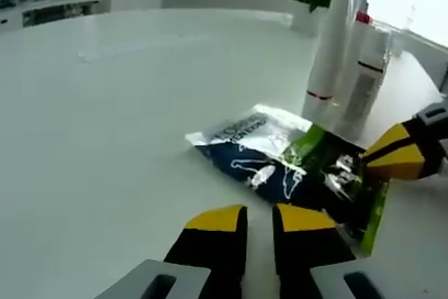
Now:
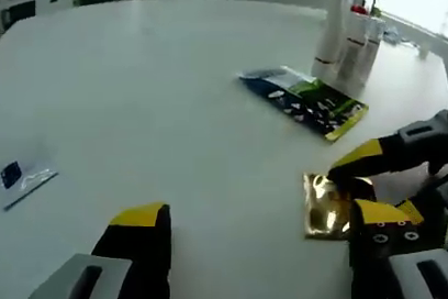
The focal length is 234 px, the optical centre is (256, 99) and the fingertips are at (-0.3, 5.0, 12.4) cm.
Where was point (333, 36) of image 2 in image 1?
[334, 60]
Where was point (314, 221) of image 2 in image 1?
out of view
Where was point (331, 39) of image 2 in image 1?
[331, 64]
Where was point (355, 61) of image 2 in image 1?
[369, 93]
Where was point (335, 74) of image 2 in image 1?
[339, 113]
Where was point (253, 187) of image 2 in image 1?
out of view
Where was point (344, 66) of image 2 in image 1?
[353, 102]
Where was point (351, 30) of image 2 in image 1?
[361, 49]
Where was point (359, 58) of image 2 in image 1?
[374, 89]
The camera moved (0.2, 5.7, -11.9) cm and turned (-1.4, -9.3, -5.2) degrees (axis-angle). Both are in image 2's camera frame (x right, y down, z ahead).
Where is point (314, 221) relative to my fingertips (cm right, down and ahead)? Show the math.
Match in image 1: out of view, so can't triangulate
Depth by eye ~ 14.1 cm
Right of the camera ~ 4.0 cm
Down from the camera ~ 8.4 cm
Offset = (right, down, depth) - fingertips = (4.0, 8.4, 14.1) - (-0.3, 5.0, 12.4) = (4.3, 3.4, 1.7) cm
Between the fingers? no
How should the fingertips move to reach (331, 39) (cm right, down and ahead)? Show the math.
Match in image 1: (331, 64)
Lens distortion: small
Corrected for the turn = (331, 64) rotated by (1.4, 9.3, 5.2) degrees = (379, 65)
Shift in x = 379 - 331 = 48 px
Pixels from centre = 379 - 256 = 123 px
Depth = (focal length * move right - pixels from centre * move ahead) / shift = (234 * 0.2 - 123 * (-11.9)) / 48 = (46.8 - (-1463.7)) / 48 = 1510.5 / 48 = 31.5 cm
Right of the camera ~ 10.6 cm
Down from the camera ~ -8.6 cm
Offset = (right, down, depth) - fingertips = (10.6, -8.6, 31.5) - (-0.3, 5.0, 12.4) = (10.9, -13.6, 19.1) cm
Between the fingers? no
